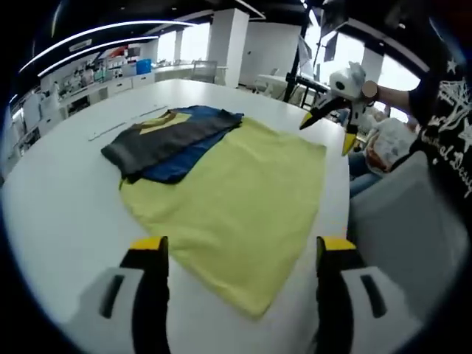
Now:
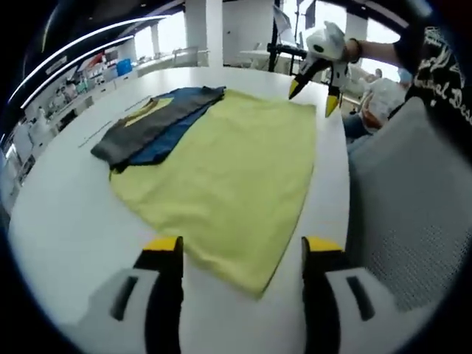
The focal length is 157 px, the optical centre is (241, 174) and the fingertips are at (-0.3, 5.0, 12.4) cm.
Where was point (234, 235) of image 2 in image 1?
[242, 265]
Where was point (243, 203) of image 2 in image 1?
[252, 238]
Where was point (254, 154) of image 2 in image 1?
[266, 190]
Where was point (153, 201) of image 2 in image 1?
[165, 222]
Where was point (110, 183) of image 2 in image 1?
[120, 191]
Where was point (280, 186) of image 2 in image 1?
[286, 225]
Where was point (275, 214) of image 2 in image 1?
[279, 251]
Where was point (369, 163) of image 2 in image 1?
[369, 209]
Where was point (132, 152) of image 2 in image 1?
[146, 165]
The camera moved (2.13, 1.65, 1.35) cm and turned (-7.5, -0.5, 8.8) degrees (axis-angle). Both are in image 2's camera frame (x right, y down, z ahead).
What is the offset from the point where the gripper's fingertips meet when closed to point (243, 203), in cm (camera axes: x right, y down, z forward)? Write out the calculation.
Same point in image 1: (252, 238)
Lens distortion: small
With the camera's turn undone = (252, 238) rotated by (7.5, 0.5, -8.8) degrees = (261, 213)
Parallax in x = 261 - 243 = 18 px
Pixels from centre = 261 - 241 = 20 px
Depth = (focal length * move right - pixels from centre * move ahead) / parallax = (157 * 2.13 - 20 * 1.35) / 18 = (334.41 - 27) / 18 = 307.41 / 18 = 17.1 cm
Right of the camera = (x - centre x) * depth / focal length = (243 - 241) * 17.1 / 157 = 0.2 cm
Down from the camera = (y - centre y) * depth / focal length = (203 - 174) * 17.1 / 157 = 3.2 cm
From the fingertips = (right, down, depth) - fingertips = (0.2, 3.2, 17.1) - (-0.3, 5.0, 12.4) = (0.5, -1.8, 4.7) cm
Between the fingers? no
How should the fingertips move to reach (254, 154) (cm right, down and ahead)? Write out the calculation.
Same point in image 1: (266, 190)
Lens distortion: small
With the camera's turn undone = (266, 190) rotated by (7.5, 0.5, -8.8) degrees = (268, 165)
Parallax in x = 268 - 254 = 14 px
Pixels from centre = 268 - 241 = 27 px
Depth = (focal length * move right - pixels from centre * move ahead) / parallax = (157 * 2.13 - 27 * 1.35) / 14 = (334.41 - 36.45) / 14 = 297.96 / 14 = 21.3 cm
Right of the camera = (x - centre x) * depth / focal length = (254 - 241) * 21.3 / 157 = 1.8 cm
Down from the camera = (y - centre y) * depth / focal length = (154 - 174) * 21.3 / 157 = -2.7 cm
From the fingertips = (right, down, depth) - fingertips = (1.8, -2.7, 21.3) - (-0.3, 5.0, 12.4) = (2.1, -7.7, 8.9) cm
Between the fingers? no
